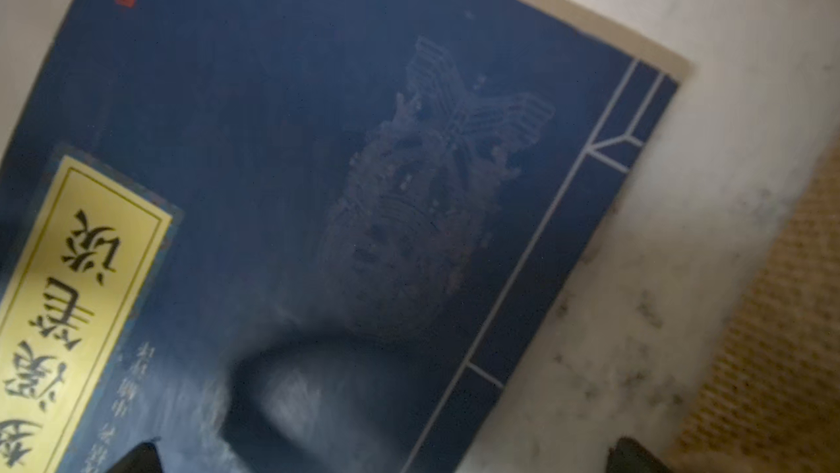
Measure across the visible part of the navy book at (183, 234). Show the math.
Physical span ≈ 13.6 cm
Edge pixels: (4, 155), (508, 378)
Span in the image = √((508 - 4)² + (378 - 155)²) = 551 px
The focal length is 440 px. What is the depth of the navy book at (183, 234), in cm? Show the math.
Distance = focal length × physical span / span in the image = 440 × 13.6 / 551 = 10.9 cm
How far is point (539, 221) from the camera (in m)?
0.095
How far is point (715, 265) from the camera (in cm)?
9.6
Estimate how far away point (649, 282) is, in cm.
9.9
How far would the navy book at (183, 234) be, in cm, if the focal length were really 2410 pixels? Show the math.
Distance = focal length × physical span / span in the image = 2410 × 13.6 / 551 = 59.5 cm
